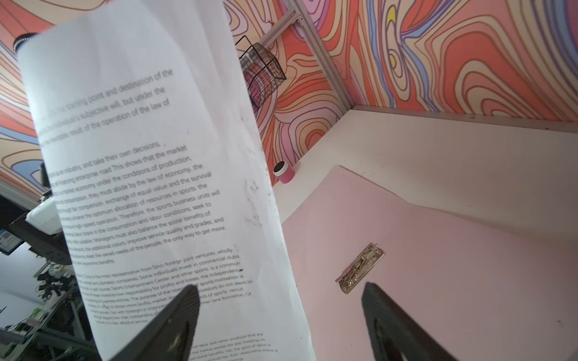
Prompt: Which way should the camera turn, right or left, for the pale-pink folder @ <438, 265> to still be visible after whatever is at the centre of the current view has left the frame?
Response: right

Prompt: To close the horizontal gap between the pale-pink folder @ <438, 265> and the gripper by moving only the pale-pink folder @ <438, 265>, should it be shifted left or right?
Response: left

